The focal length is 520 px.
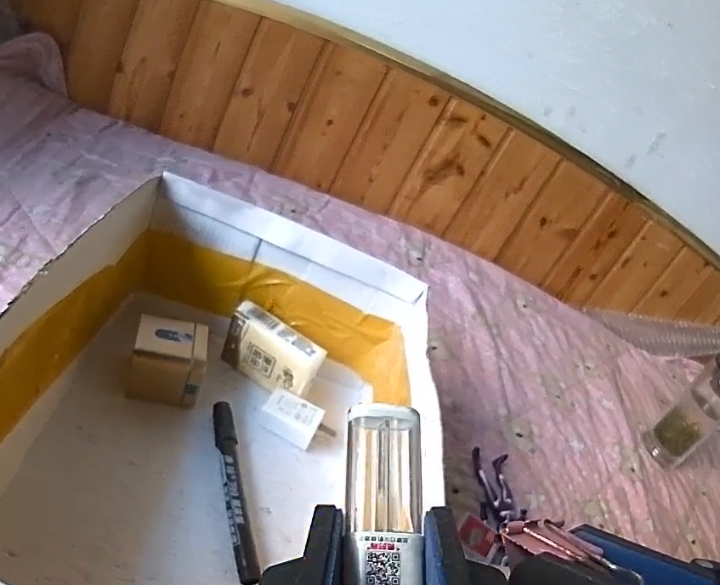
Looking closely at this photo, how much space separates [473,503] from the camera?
395 millimetres

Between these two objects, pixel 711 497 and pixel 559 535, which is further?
pixel 711 497

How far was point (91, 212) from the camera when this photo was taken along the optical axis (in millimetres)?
492

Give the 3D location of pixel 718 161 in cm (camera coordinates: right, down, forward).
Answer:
(55.9, -23.5, 67.8)

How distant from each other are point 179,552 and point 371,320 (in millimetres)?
224

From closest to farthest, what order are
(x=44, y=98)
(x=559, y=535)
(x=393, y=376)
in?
(x=559, y=535)
(x=393, y=376)
(x=44, y=98)

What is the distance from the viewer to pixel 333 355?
432 millimetres

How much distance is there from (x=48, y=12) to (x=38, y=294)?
62.9 cm

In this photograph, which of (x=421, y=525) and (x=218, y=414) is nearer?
(x=421, y=525)

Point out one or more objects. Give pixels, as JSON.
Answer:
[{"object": "glass bottle", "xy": [696, 410]}]

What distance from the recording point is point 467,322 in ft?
2.06

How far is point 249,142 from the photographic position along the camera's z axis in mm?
716

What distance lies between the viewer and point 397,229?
0.73 metres

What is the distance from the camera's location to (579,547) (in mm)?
127

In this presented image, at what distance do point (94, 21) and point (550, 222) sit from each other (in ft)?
2.41

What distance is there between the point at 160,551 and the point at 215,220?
0.23 meters

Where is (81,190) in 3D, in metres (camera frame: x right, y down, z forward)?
(-0.304, -0.123, 0.515)

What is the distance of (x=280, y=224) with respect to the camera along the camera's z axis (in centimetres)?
37.6
